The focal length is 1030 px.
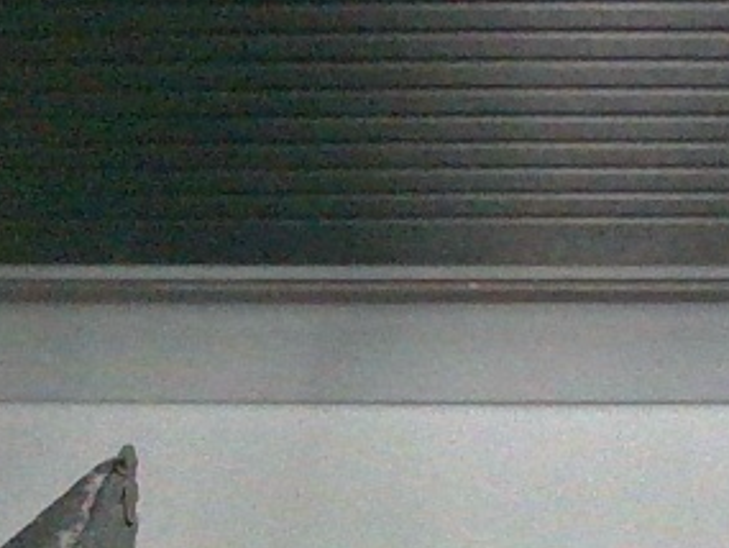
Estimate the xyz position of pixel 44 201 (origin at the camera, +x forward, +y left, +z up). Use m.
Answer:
(0.863, 0.259, 0.060)

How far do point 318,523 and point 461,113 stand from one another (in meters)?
0.357

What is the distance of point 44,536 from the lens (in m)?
0.090

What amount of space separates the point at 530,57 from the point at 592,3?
0.195ft

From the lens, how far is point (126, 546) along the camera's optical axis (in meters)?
0.104

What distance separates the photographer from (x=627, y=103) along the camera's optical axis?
77.2 cm

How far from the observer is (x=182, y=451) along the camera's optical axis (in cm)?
95.1

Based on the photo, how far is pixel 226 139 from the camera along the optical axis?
817 millimetres

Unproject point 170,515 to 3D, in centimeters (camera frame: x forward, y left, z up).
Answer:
(87.7, 15.9, -20.1)

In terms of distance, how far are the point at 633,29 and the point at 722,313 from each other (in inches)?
11.87

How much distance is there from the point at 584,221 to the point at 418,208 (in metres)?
0.136

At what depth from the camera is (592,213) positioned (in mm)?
822

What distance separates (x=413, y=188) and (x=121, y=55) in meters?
0.245

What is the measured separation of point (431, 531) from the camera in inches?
33.35

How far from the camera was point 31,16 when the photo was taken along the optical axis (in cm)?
78.3

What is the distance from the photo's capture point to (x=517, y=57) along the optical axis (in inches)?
29.87

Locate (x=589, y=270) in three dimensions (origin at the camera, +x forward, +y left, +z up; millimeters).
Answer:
(848, -189, 3)

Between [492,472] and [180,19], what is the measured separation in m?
0.459
